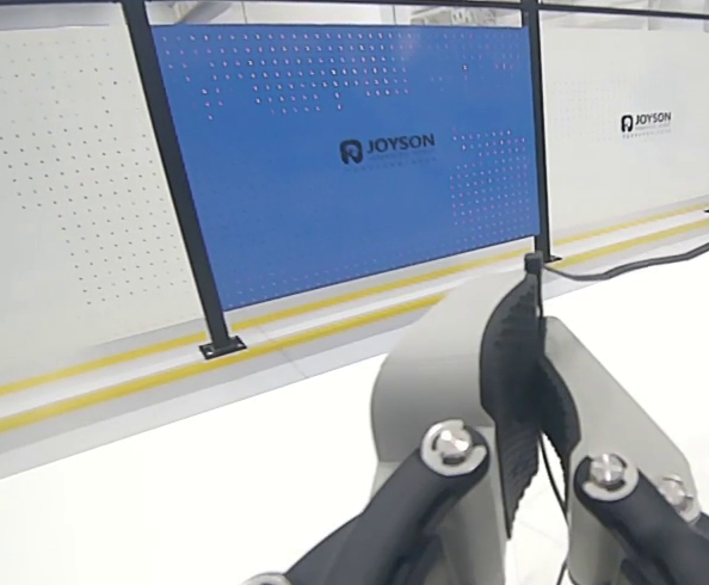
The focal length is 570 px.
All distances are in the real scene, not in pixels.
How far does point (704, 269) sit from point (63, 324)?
1.918m

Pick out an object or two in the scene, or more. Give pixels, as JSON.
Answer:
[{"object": "black zip tie", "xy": [655, 262]}]

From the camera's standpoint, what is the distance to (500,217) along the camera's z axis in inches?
97.76

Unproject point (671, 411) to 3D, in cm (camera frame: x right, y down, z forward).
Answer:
(22.0, 8.5, 36.3)

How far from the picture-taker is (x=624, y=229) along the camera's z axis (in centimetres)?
279.6

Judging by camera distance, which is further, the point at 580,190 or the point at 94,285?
the point at 580,190

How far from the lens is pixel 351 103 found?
2.128 metres

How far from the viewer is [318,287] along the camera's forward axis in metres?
2.294

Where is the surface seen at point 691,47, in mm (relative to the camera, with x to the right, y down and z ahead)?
(1680, -1291, 2630)

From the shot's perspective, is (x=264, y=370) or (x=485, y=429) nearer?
(x=485, y=429)

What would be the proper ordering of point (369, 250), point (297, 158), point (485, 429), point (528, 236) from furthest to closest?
point (528, 236)
point (369, 250)
point (297, 158)
point (485, 429)

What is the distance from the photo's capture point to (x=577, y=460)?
0.282 feet

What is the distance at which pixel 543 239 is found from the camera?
2569mm

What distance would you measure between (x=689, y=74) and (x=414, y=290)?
1.856m

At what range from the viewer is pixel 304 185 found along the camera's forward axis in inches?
85.06

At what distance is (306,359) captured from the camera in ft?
6.790

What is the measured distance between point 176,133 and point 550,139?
1.504 meters

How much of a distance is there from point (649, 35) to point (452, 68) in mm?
1144
